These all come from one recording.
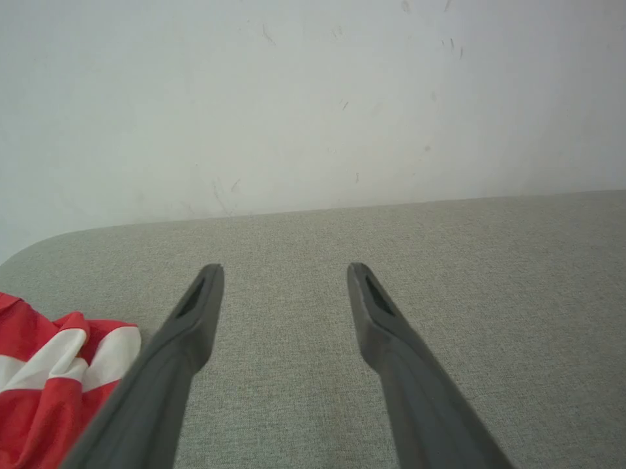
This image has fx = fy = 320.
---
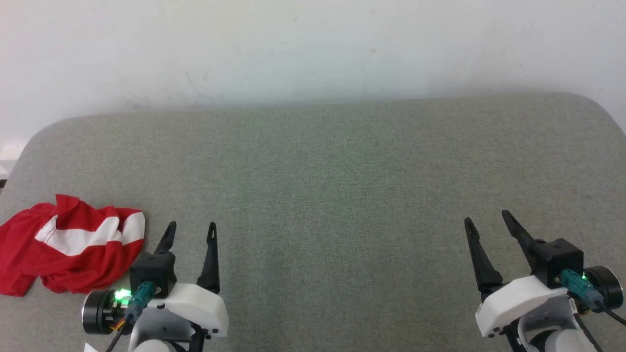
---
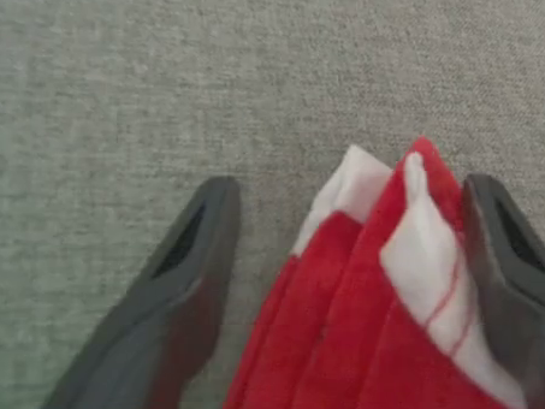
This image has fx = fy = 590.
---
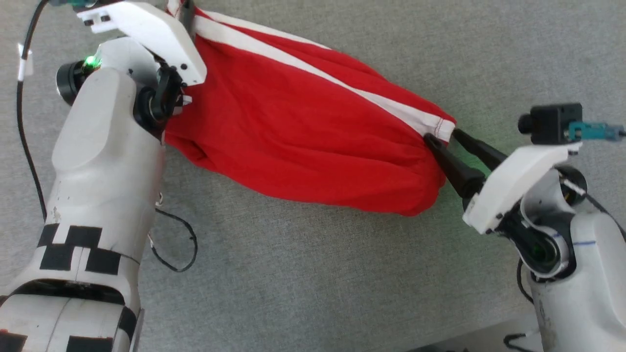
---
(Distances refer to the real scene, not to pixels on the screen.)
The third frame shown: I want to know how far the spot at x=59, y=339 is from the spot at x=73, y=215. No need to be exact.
Around 2 cm.
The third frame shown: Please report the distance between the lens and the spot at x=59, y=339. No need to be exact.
I'd estimate 10 cm.
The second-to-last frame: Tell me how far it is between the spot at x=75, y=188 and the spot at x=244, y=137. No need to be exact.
roughly 3 cm
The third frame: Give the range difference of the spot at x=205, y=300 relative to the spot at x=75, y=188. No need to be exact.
Just about -3 cm.
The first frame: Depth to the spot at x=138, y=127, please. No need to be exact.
Somewhere near 51 cm.
